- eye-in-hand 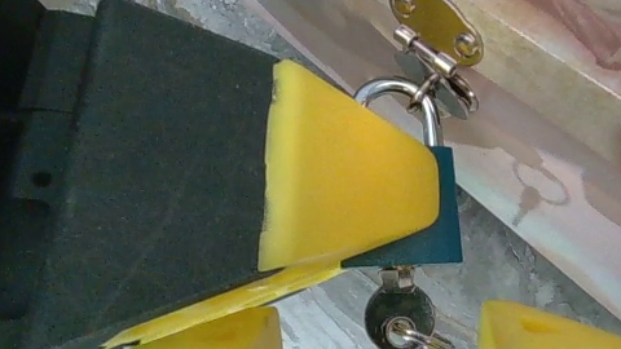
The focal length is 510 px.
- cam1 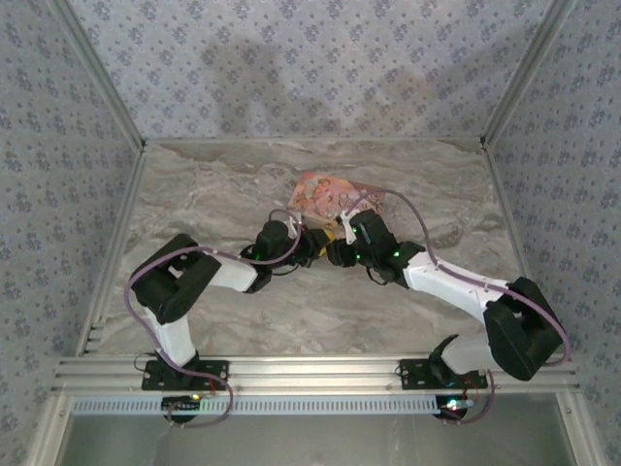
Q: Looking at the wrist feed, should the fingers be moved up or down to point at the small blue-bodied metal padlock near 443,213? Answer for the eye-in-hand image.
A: up
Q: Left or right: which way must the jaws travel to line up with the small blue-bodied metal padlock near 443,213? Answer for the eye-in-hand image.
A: right
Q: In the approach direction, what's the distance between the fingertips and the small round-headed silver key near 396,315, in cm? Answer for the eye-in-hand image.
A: 0.8
